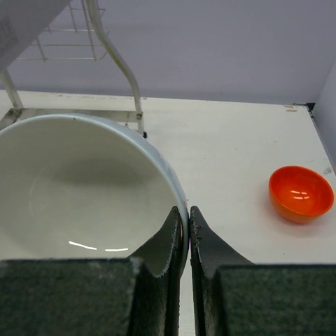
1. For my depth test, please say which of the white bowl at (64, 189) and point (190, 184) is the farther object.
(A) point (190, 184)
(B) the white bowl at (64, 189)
(A)
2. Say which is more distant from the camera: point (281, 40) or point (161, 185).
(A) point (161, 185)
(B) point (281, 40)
(B)
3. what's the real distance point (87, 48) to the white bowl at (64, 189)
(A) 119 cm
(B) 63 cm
(B)
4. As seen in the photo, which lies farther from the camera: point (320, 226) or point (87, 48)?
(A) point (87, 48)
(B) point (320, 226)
(A)
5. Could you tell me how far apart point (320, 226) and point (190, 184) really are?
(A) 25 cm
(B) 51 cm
(A)
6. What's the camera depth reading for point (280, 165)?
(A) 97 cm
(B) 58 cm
(B)
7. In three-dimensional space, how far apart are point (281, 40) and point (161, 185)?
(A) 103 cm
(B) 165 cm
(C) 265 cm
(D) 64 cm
(D)
